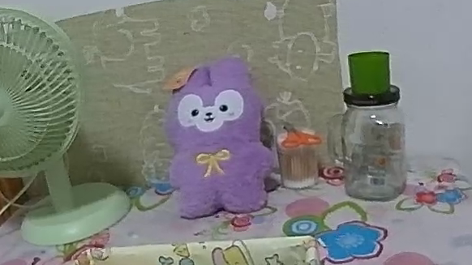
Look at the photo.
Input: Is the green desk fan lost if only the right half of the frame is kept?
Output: yes
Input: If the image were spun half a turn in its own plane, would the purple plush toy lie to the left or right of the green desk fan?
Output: left
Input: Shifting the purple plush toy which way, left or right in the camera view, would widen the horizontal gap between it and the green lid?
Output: left
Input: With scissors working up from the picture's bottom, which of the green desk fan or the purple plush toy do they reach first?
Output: the purple plush toy
